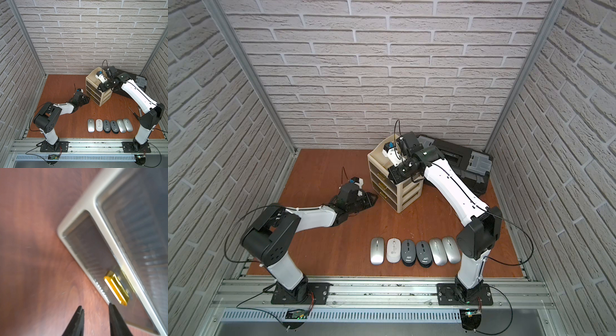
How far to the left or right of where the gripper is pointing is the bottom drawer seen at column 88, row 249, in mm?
left 11 mm
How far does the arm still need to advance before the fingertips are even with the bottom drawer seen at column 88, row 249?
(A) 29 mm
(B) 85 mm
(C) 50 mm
(C) 50 mm
